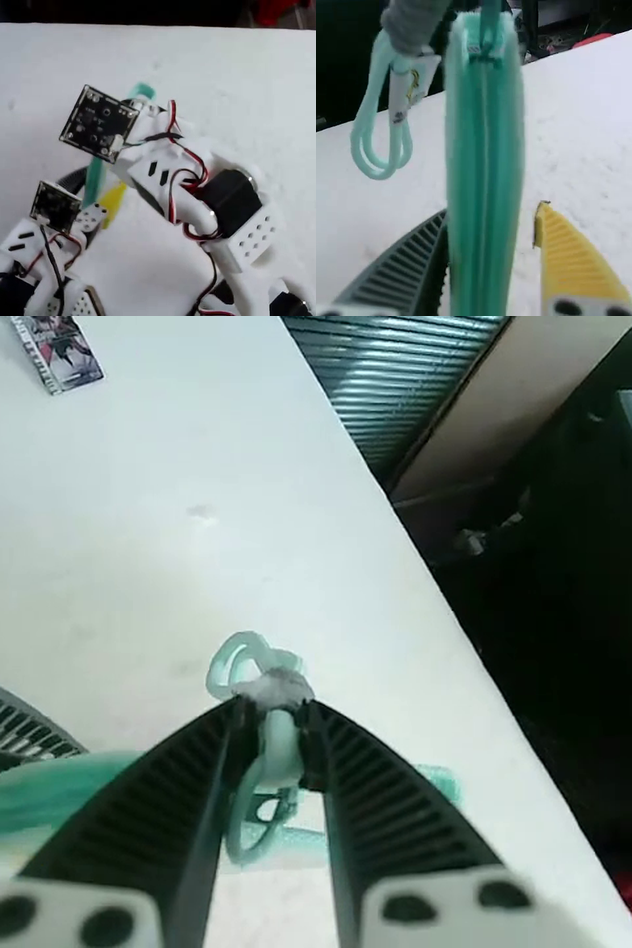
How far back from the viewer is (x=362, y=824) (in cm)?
9.8

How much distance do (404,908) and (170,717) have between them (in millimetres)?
319

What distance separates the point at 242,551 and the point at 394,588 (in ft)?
0.47

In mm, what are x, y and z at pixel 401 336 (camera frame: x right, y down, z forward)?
(134, -465, 938)

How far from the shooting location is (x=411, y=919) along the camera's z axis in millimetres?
75

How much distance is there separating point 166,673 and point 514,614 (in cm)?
51.6

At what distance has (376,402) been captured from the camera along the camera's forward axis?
104.9cm

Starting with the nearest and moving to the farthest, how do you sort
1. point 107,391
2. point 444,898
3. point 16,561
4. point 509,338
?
1. point 444,898
2. point 16,561
3. point 107,391
4. point 509,338

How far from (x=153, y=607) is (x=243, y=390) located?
0.26 m

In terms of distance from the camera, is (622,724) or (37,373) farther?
(622,724)

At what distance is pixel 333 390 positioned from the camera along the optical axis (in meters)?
0.97

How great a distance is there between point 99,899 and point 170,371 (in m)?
0.53

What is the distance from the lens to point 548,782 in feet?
1.64

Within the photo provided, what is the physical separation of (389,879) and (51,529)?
38.0 centimetres

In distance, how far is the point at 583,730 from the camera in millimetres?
663

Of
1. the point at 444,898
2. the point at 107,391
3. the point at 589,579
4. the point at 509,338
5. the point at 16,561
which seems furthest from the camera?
the point at 509,338

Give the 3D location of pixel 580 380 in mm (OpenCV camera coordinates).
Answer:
(524, -498, 1176)

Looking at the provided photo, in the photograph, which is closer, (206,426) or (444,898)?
(444,898)

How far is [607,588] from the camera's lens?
1.935ft

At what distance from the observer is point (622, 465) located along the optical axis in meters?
0.53

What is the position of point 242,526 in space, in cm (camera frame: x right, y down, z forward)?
(-5.9, -8.6, 48.2)

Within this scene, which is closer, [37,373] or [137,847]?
[137,847]

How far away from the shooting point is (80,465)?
0.43 meters
